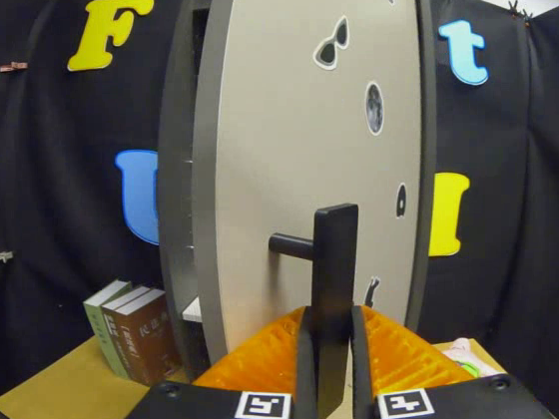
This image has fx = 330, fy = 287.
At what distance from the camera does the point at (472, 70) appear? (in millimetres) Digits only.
874
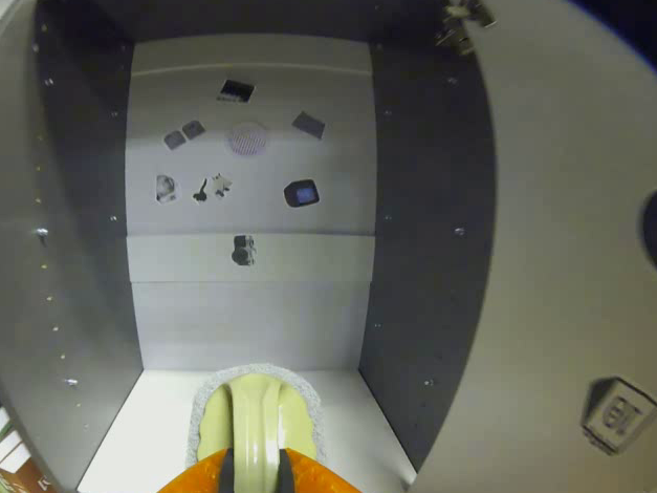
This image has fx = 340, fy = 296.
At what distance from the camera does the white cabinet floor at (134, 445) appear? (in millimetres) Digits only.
260
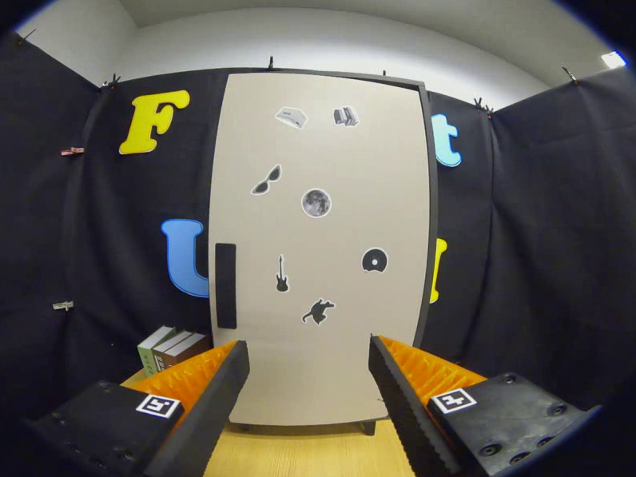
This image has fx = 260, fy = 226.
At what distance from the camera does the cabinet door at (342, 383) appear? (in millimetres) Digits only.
414
